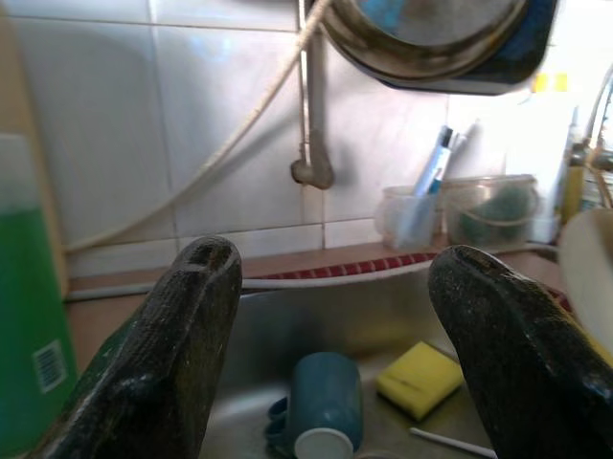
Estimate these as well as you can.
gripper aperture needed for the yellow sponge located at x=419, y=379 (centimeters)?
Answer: About 6.8 centimeters
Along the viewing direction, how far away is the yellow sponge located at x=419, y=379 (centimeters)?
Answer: About 45.0 centimeters
